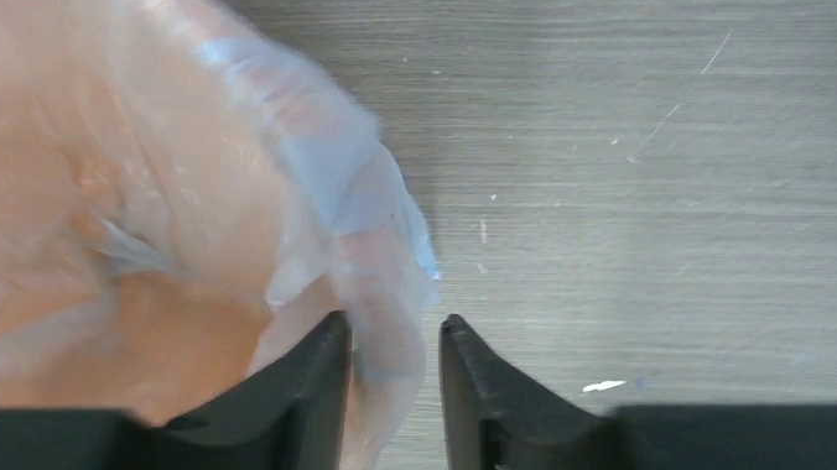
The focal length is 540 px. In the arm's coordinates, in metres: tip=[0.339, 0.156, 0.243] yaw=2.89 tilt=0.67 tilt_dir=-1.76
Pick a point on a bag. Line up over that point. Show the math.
Bag: at (82, 225)
Spot straight below the gripper: (414, 220)
Offset right in the picture: about -0.204 m
Offset up in the picture: about 0.003 m
Picture right, in the arm's axes = (cos(yaw), sin(yaw)) = (cos(2.89), sin(2.89)) = (-0.969, 0.249)
Picture up, in the arm's axes = (-sin(yaw), cos(yaw)) = (-0.249, -0.969)
Move = offset right * picture right + offset up * picture up = -0.204 * (-0.969, 0.249) + 0.003 * (-0.249, -0.969) = (0.197, -0.054) m
Goal = tip + move = (0.339, 0.156) + (0.197, -0.054) = (0.536, 0.102) m
Distance to move = sqrt(0.197^2 + (-0.054)^2) = 0.204 m
Lined up to begin with (within 0.02 m)? 0.204 >= 0.02, so no
